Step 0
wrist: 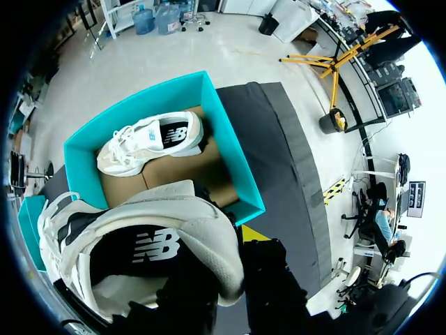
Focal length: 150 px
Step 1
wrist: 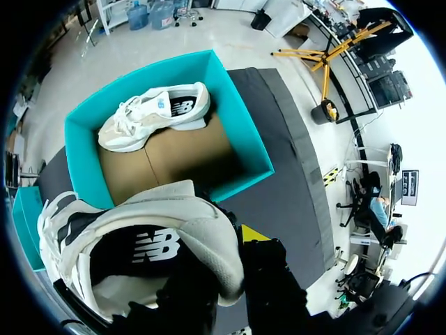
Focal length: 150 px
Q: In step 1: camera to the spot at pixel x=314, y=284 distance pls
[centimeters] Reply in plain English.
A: The spot at pixel x=314, y=284 sits about 153.1 centimeters away.
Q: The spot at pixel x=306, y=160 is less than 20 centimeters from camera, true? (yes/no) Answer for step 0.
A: No.
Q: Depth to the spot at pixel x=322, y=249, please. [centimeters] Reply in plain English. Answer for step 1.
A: I'd estimate 49.5 centimeters.
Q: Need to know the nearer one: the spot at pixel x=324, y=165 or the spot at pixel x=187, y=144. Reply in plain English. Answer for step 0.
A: I'd say the spot at pixel x=187, y=144.
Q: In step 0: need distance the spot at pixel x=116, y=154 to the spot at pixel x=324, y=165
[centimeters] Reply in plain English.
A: Somewhere around 175.8 centimeters.
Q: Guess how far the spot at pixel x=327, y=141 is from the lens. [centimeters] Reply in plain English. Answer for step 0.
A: I'd estimate 146.9 centimeters.
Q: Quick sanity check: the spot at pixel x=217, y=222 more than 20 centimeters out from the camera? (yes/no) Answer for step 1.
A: No.
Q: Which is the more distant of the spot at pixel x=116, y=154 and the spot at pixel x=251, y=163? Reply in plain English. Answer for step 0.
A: The spot at pixel x=251, y=163 is further.
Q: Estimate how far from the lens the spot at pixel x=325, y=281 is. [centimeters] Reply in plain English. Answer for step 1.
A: I'd estimate 163.3 centimeters.
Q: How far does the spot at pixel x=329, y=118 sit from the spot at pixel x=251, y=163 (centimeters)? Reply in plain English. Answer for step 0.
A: About 142.1 centimeters apart.
